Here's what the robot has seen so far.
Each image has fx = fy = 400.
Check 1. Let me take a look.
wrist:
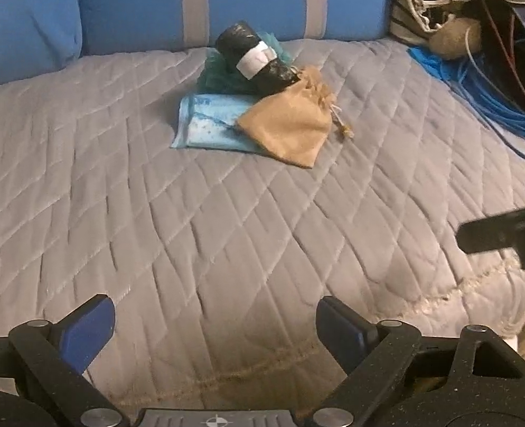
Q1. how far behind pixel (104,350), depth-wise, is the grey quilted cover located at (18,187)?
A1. 9.8 cm.

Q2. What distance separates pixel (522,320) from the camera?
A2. 35.4 cm.

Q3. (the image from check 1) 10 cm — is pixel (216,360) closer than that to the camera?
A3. No.

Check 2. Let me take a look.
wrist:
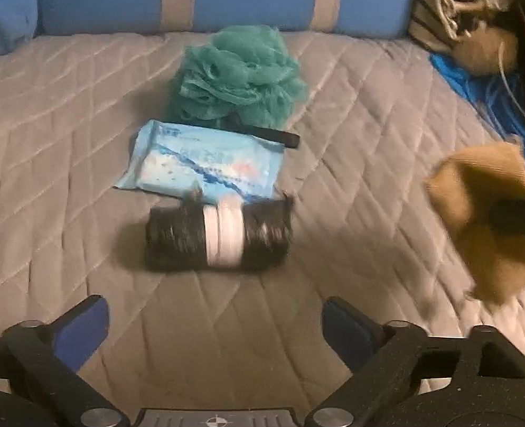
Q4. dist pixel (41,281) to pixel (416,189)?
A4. 30.9 cm.

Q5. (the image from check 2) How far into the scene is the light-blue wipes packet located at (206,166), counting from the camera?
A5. 29.3 cm.

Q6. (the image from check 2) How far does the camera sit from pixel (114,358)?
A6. 19.6 cm.

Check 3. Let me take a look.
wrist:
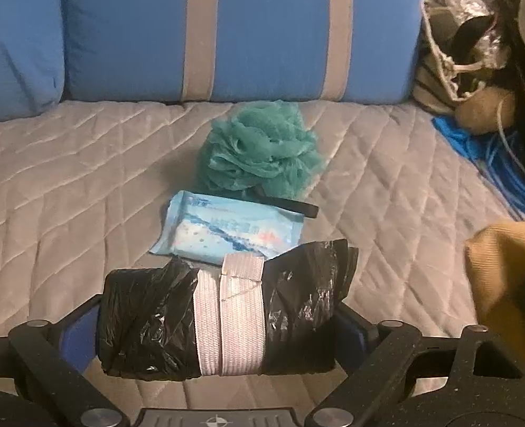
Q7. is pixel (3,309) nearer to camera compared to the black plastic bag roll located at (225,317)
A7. No.

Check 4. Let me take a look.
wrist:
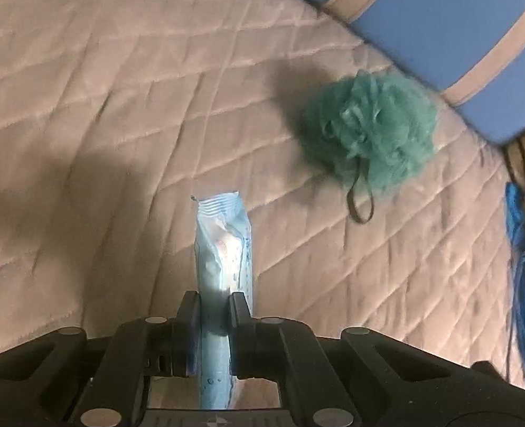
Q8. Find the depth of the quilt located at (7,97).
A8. 21.1 cm.

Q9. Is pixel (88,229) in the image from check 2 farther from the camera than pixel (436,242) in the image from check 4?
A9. No.

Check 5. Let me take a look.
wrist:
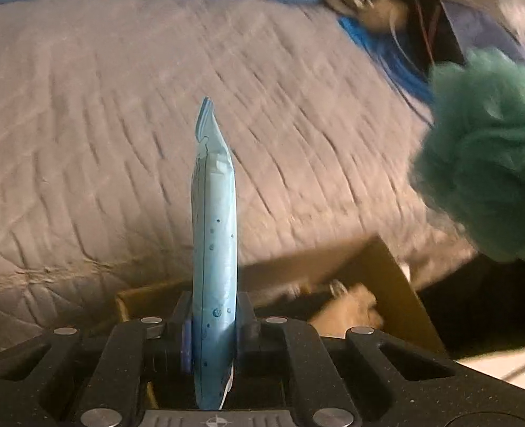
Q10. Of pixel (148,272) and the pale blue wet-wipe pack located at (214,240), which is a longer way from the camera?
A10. Pixel (148,272).

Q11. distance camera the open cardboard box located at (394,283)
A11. 35.0 cm.

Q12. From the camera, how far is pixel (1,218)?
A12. 28.4 cm.

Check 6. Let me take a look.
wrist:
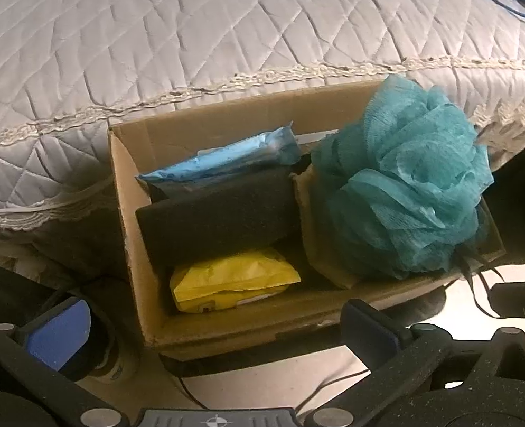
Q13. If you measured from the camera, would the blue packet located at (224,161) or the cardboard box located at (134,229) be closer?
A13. The cardboard box.

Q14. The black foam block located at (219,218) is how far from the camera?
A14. 25.1 cm.

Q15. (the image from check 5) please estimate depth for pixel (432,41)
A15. 66.5 cm.

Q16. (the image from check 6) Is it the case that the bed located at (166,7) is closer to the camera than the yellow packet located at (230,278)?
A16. No.

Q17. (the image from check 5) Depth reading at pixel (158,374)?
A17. 8.9 cm.

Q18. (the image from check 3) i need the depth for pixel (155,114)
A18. 49.7 cm.

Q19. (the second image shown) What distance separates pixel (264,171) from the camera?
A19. 30.2 cm.

